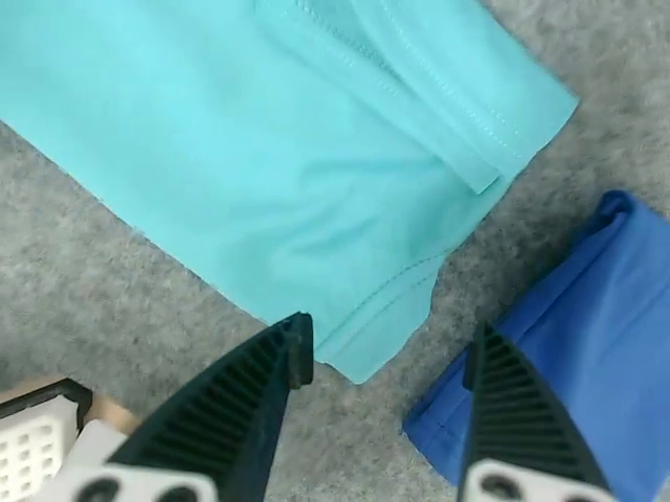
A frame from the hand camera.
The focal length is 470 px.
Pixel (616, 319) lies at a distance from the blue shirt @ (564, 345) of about 1 inch.
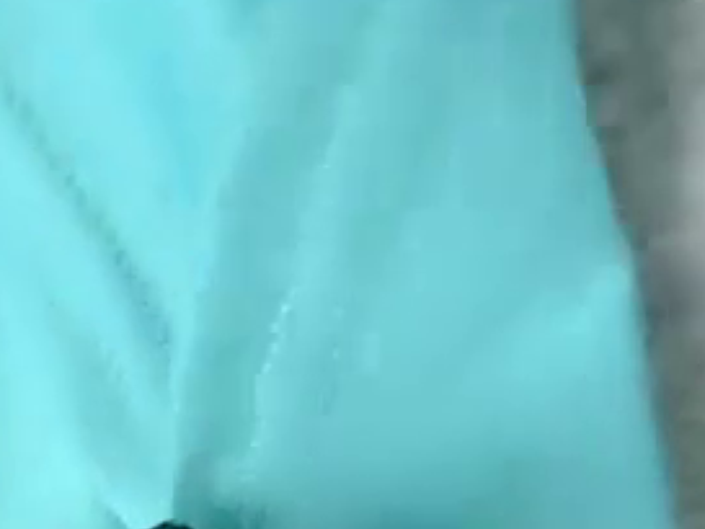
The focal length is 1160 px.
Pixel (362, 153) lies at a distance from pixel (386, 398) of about 1 inch.
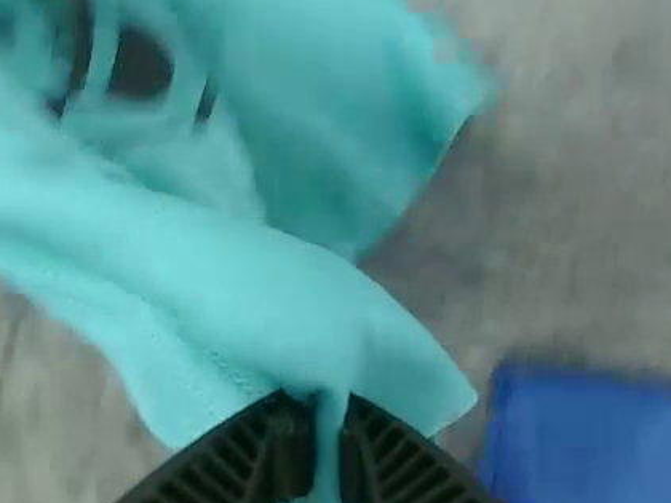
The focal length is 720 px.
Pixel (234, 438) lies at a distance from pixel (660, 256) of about 9 inches.
